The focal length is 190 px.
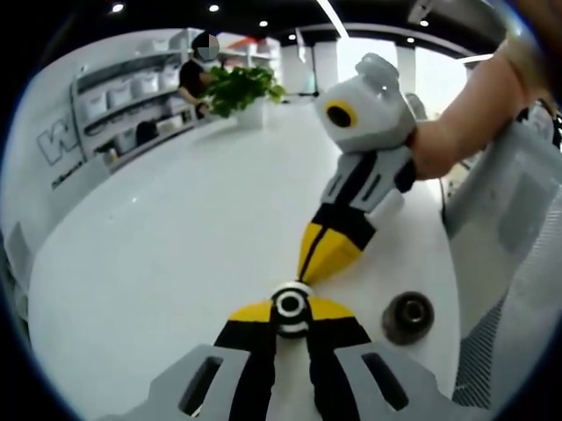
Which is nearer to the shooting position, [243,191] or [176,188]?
[243,191]

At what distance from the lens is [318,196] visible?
0.257 meters

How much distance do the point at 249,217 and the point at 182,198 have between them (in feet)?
0.512

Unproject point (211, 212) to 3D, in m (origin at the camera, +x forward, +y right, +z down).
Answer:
(0.251, -0.108, -0.005)

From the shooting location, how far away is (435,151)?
128 millimetres

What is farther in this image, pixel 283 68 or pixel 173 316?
pixel 283 68

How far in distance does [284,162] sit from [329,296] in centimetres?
28.2

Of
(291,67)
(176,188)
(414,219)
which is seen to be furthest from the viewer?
(291,67)

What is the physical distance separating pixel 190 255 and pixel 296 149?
337mm

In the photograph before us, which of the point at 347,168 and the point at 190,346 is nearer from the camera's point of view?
the point at 190,346

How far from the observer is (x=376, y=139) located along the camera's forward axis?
0.129 metres

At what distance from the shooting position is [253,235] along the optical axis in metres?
0.207

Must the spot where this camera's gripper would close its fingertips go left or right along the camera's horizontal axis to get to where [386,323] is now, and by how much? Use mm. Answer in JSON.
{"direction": "right", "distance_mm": 68}

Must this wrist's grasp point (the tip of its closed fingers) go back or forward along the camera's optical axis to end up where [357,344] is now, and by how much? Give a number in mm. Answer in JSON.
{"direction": "back", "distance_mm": 58}

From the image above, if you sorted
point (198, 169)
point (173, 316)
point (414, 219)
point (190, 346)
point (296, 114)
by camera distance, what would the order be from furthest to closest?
point (296, 114)
point (198, 169)
point (414, 219)
point (173, 316)
point (190, 346)

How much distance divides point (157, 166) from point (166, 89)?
180.6cm

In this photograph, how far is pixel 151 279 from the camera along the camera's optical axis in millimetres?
161

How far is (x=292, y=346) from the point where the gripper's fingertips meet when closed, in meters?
0.035

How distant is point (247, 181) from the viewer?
1.021ft

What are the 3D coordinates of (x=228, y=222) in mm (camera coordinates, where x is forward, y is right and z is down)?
(229, -74, 8)

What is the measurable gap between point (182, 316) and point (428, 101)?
5.415 meters

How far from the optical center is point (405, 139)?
11.7 cm

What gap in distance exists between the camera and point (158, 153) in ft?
2.223

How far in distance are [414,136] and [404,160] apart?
0.155 ft

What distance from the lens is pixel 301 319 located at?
0.369 ft

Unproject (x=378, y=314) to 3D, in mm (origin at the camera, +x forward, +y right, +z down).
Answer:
(120, 73, 78)

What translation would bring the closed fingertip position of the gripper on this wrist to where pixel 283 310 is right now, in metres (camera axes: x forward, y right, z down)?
(0.003, -0.006, 0.007)
